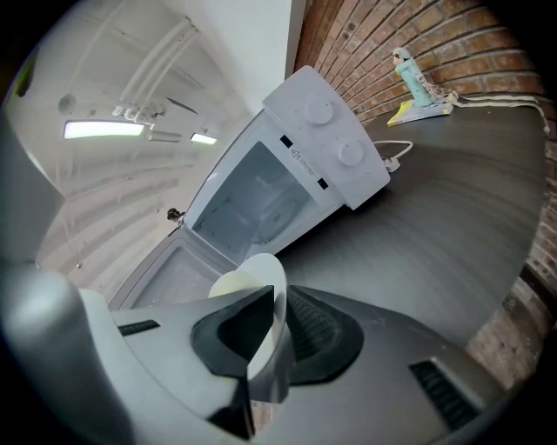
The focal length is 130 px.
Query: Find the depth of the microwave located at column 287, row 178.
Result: 19.8 inches
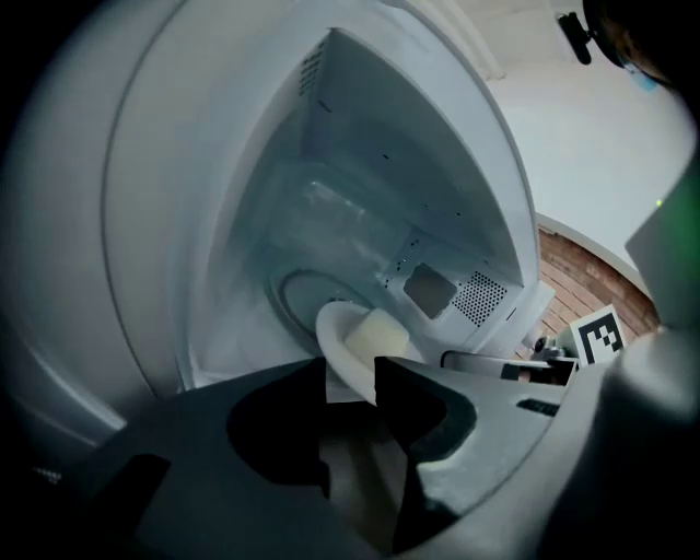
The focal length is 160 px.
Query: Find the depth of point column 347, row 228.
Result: 13.3 inches
